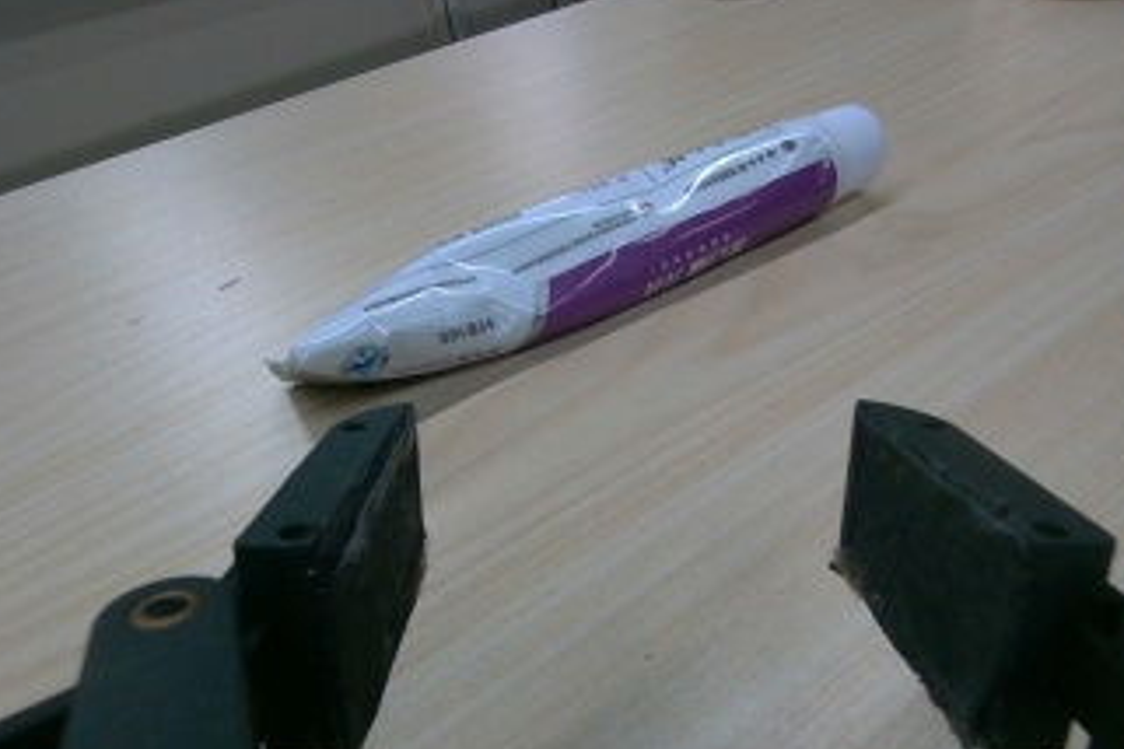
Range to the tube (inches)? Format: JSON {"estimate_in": 8.2}
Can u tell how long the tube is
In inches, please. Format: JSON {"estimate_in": 7.5}
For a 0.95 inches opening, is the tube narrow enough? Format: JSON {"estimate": false}
